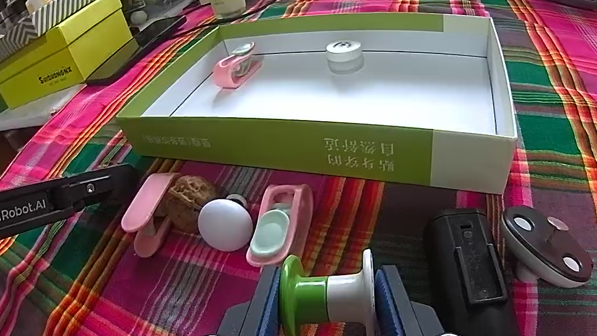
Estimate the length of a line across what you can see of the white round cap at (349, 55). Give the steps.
Real span ≈ 2.6 cm
Edges: (327, 59), (362, 53)
Span in pixels = √((362 − 327)² + (59 − 53)²) = 36 px
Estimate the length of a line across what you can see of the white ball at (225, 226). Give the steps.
Real span ≈ 2.5 cm
Edges: (219, 197), (230, 251)
Span in pixels = √((230 − 219)² + (251 − 197)²) = 55 px
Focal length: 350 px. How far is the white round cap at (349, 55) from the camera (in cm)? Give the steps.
Depth = focal length × real span ÷ span in pixels = 350 × 2.6 ÷ 36 = 25.3 cm
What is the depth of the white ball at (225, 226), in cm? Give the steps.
Depth = focal length × real span ÷ span in pixels = 350 × 2.5 ÷ 55 = 15.9 cm
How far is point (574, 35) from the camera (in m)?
0.267
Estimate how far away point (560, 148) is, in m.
0.171
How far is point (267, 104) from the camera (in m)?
0.246
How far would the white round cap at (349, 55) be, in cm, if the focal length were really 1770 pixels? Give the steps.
Depth = focal length × real span ÷ span in pixels = 1770 × 2.6 ÷ 36 = 127.8 cm
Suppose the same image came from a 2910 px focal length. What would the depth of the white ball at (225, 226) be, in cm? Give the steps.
Depth = focal length × real span ÷ span in pixels = 2910 × 2.5 ÷ 55 = 132.3 cm
